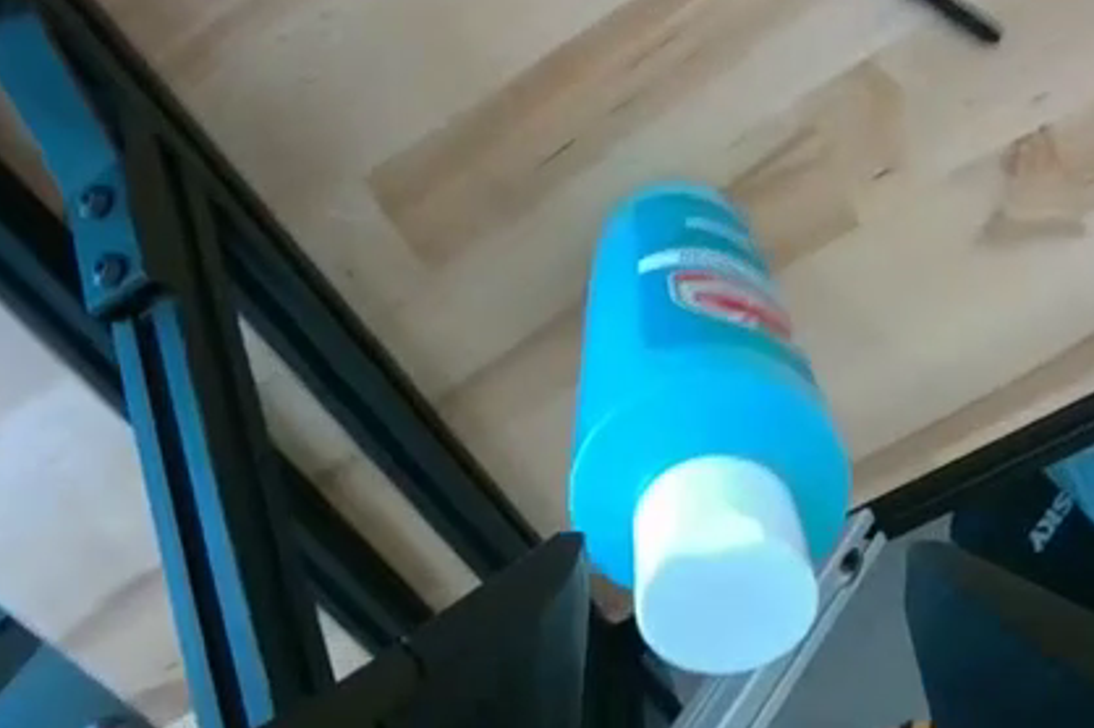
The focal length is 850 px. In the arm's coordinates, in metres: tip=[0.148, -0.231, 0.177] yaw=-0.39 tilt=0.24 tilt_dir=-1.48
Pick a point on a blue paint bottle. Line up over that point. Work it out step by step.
Blue paint bottle: at (705, 367)
Where the gripper would land: (730, 499)
Error right in the picture ~ 0.000 m
Error up in the picture ~ 0.008 m
Picture right, in the arm's axes = (cos(yaw), sin(yaw)) = (cos(-0.39), sin(-0.39)) = (0.925, -0.380)
Picture up, in the arm's axes = (-sin(yaw), cos(yaw)) = (0.380, 0.925)
Move = error right * picture right + error up * picture up = 0.000 * (0.925, -0.380) + 0.008 * (0.380, 0.925) = (0.003, 0.007) m
New position = tip + move = (0.148, -0.231) + (0.003, 0.007) = (0.151, -0.224) m
Distance to move = sqrt(0.003**2 + 0.007**2) = 0.008 m
Lined up before moving (within 0.02 m)? 0.008 < 0.02, so yes
